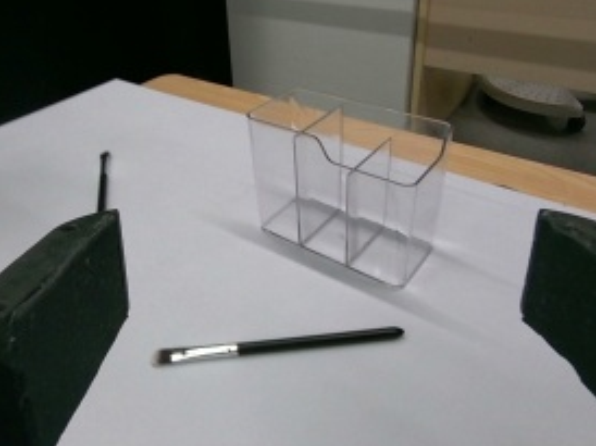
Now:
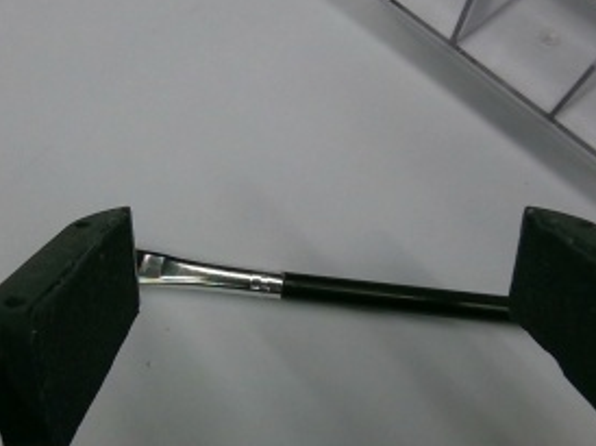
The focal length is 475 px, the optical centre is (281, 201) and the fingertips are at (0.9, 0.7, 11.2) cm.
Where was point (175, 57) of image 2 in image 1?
[171, 271]
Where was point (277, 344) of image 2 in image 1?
[239, 379]
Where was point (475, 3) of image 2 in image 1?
[302, 225]
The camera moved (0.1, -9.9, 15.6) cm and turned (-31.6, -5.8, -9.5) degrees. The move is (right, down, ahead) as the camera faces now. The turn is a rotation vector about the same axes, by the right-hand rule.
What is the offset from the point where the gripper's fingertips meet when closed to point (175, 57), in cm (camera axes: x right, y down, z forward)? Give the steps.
Same point in image 1: (171, 271)
Lens distortion: small
Corrected for the turn = (171, 271) rotated by (31.6, 5.8, 9.5) degrees = (227, -18)
Disparity in y = -18 - 57 = -75 px
Pixels from centre = -18 - 201 = -219 px
Depth = (focal length × move down - pixels from centre × move ahead) / disparity = (475 × (-9.9) - (-219) × 15.6) / (-75) = (-4702.5 - (-3416.4)) / (-75) = -1286.1 / (-75) = 17.1 cm
Right of the camera = (x - centre x) × depth / focal length = (175 - 281) × 17.1 / 475 = -3.8 cm
Down from the camera = (y - centre y) × depth / focal length = (57 - 201) × 17.1 / 475 = -5.2 cm
Offset = (right, down, depth) - fingertips = (-3.8, -5.2, 17.1) - (0.9, 0.7, 11.2) = (-4.7, -5.9, 5.9) cm
Between the fingers? no
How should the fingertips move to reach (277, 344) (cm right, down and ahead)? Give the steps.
Same point in image 1: (239, 379)
Lens distortion: small
Corrected for the turn = (239, 379) rotated by (31.6, 5.8, 9.5) degrees = (283, 104)
Disparity in y = 104 - 344 = -240 px
Pixels from centre = 104 - 201 = -97 px
Depth = (focal length × move down - pixels from centre × move ahead) / disparity = (475 × (-9.9) - (-97) × 15.6) / (-240) = (-4702.5 - (-1513.2)) / (-240) = -3189.3 / (-240) = 13.3 cm
Right of the camera = (x - centre x) × depth / focal length = (277 - 281) × 13.3 / 475 = -0.1 cm
Down from the camera = (y - centre y) × depth / focal length = (344 - 201) × 13.3 / 475 = 4.0 cm
Offset = (right, down, depth) - fingertips = (-0.1, 4.0, 13.3) - (0.9, 0.7, 11.2) = (-1.0, 3.3, 2.1) cm
Between the fingers? no
